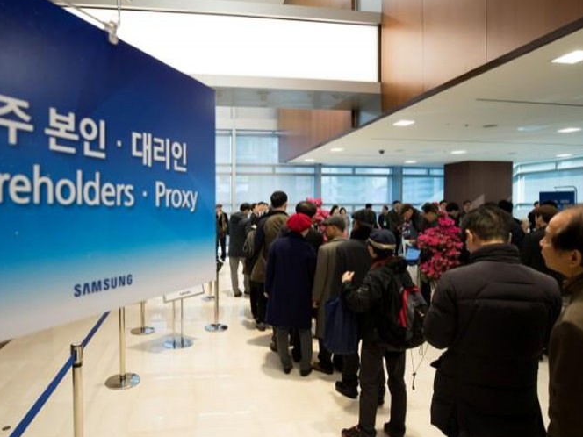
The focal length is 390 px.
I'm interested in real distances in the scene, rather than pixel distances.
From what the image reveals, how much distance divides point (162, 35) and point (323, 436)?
13.0 ft

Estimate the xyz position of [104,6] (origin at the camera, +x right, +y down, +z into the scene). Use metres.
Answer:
(-1.86, -2.10, 3.73)

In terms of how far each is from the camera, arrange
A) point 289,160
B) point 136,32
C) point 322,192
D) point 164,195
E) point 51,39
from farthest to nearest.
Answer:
1. point 322,192
2. point 289,160
3. point 136,32
4. point 164,195
5. point 51,39

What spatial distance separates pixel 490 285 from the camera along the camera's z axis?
1754 mm

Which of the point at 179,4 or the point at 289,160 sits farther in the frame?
the point at 289,160

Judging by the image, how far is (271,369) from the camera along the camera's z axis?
3965 millimetres

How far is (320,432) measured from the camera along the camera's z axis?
2.91 m

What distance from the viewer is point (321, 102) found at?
512 cm

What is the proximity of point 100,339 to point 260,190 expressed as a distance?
10.1 m

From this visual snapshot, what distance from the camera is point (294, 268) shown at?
3.78 metres

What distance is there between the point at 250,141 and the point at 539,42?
38.7ft

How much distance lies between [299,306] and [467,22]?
3.02m

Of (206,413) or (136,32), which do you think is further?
(136,32)

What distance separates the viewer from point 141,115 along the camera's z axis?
1.09 meters

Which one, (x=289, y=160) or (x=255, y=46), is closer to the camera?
(x=255, y=46)

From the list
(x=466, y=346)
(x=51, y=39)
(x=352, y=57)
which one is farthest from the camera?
(x=352, y=57)

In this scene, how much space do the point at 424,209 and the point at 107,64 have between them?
558 cm

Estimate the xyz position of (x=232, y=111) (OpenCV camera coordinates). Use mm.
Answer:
(-2065, -3669, 13358)

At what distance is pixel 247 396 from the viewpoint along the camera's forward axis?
3.40 meters

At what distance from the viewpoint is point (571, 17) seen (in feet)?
8.91

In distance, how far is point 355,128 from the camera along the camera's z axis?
6.33m

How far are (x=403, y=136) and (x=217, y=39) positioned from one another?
13.8 feet

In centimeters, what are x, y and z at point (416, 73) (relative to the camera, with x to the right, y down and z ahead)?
(135, -158, 439)
